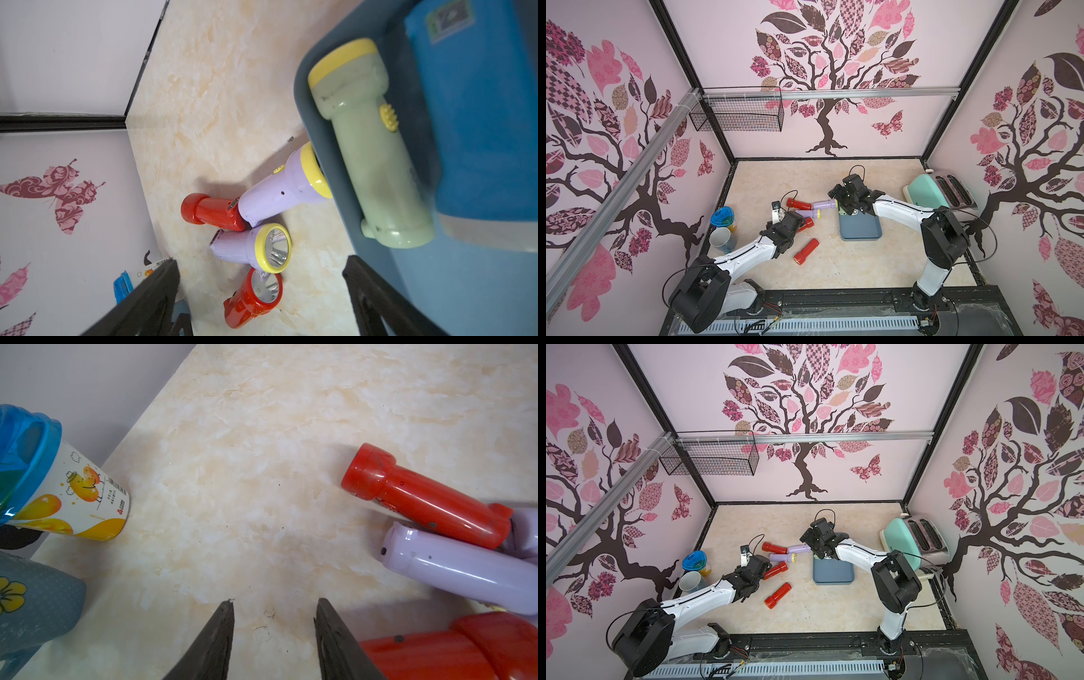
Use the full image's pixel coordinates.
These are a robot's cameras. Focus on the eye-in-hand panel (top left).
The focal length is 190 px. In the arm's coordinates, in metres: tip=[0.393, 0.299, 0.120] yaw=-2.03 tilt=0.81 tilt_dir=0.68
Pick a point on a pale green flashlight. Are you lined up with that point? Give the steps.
Pale green flashlight: pixel (369, 157)
Going straight down, the gripper lands at: (346, 209)
Error right in the picture ≈ 0.024 m
Error up in the picture ≈ 0.050 m
Picture right, in the arm's axes = (cos(yaw), sin(yaw)) = (cos(-2.03), sin(-2.03)) = (-0.443, -0.896)
Picture up, in the arm's axes = (-sin(yaw), cos(yaw)) = (0.896, -0.443)
Move = error right · picture right + error up · picture up = 0.024 · (-0.443, -0.896) + 0.050 · (0.896, -0.443) = (0.034, -0.044) m
Target = tip + move = (0.393, 0.299) + (0.034, -0.044) = (0.427, 0.255) m
Distance to move = √(0.034² + (-0.044)²) = 0.056 m
Lined up (within 0.02 m)? 0.056 ≥ 0.02, so no
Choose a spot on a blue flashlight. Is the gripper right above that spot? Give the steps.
Blue flashlight: pixel (472, 116)
Going straight down, the gripper lands at: (346, 209)
Error right in the picture ≈ 0.066 m
Error up in the picture ≈ 0.072 m
Picture right, in the arm's axes = (cos(yaw), sin(yaw)) = (cos(-2.03), sin(-2.03)) = (-0.443, -0.896)
Picture up, in the arm's axes = (-sin(yaw), cos(yaw)) = (0.896, -0.443)
Move = error right · picture right + error up · picture up = 0.066 · (-0.443, -0.896) + 0.072 · (0.896, -0.443) = (0.035, -0.091) m
Target = tip + move = (0.393, 0.299) + (0.035, -0.091) = (0.428, 0.208) m
Distance to move = √(0.035² + (-0.091)²) = 0.097 m
Lined up (within 0.02 m)? 0.097 ≥ 0.02, so no
